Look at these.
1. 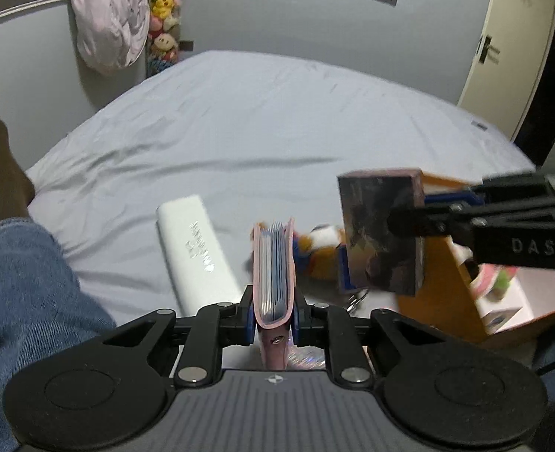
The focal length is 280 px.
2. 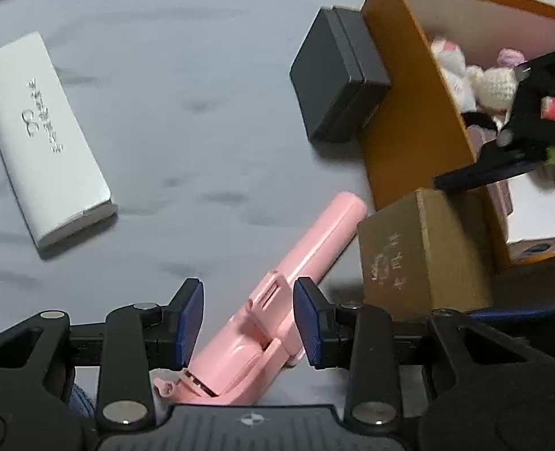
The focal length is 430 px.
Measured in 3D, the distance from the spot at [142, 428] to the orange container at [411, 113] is 23.9 centimetres.
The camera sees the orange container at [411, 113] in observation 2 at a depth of 25.1 centimetres.
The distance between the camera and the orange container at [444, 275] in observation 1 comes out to 23.5 centimetres.
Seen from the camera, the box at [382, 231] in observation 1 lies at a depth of 17.4 centimetres.
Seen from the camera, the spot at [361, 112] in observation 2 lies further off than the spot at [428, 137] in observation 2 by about 5.2 centimetres.
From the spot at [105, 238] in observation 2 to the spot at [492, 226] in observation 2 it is 23.1 centimetres.
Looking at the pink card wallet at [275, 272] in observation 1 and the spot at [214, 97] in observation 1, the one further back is the spot at [214, 97] in observation 1.
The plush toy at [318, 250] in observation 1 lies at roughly 28.4 centimetres from the camera.
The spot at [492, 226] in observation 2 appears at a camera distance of 20.0 centimetres.
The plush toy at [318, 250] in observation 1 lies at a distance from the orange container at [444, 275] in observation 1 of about 13.4 centimetres.
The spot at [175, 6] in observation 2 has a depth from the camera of 33.9 centimetres.
